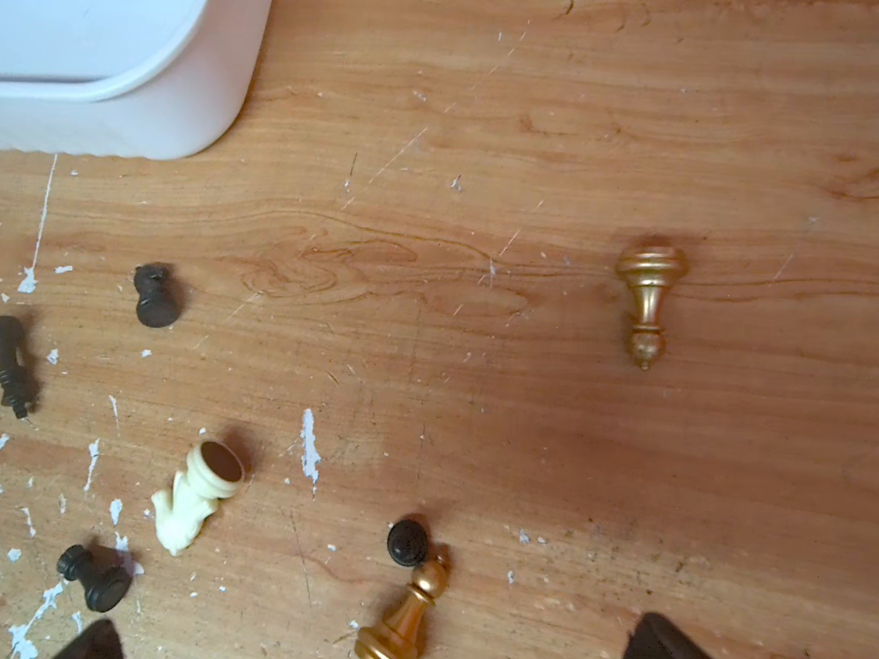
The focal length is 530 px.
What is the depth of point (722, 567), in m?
0.18
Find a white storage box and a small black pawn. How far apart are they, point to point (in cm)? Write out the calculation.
White storage box: at (54, 20), depth ≈ 31.6 cm
Small black pawn: at (106, 583), depth ≈ 21.2 cm
Difference across the image ≈ 28.5 cm
Depth difference = 31.6 − 21.2 = 10.4 cm
Straight-line distance = √(difference across the image² + depth difference²) = √(28.5² + 10.4²) = 30.3 cm
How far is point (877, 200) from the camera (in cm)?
20.7
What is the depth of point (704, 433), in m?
0.20
